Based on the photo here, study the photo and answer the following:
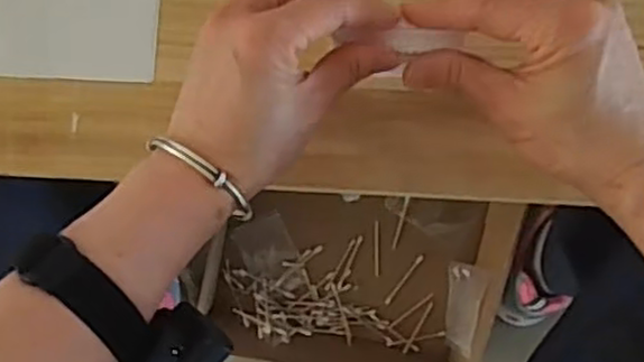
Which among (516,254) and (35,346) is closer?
(35,346)

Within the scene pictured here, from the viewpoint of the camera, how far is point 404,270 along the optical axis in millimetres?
947

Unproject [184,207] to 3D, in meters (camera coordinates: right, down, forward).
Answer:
(-0.062, 0.012, 0.352)

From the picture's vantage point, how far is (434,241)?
37.18 inches

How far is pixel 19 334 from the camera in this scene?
12.58 inches

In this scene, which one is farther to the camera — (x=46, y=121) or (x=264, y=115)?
(x=46, y=121)

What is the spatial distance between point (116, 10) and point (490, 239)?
1.837ft

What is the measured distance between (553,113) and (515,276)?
20.76 inches

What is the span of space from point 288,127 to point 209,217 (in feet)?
0.184

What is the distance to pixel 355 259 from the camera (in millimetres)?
946

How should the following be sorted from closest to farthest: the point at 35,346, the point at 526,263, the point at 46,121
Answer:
the point at 35,346
the point at 46,121
the point at 526,263

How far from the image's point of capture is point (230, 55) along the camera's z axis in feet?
1.153

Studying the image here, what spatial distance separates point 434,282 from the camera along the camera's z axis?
3.108ft

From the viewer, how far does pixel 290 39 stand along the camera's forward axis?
35.0 centimetres

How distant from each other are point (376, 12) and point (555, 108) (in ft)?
0.298

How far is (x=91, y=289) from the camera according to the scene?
1.106 feet

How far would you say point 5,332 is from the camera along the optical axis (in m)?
0.317

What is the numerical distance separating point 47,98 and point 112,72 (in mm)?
43

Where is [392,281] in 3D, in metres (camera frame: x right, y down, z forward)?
(0.081, 0.120, 0.948)

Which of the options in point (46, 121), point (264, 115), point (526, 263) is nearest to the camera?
point (264, 115)

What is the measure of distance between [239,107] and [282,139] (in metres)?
0.027

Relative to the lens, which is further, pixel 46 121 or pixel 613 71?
pixel 46 121

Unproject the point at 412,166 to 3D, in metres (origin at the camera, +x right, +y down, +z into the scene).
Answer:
(0.051, -0.008, 0.477)
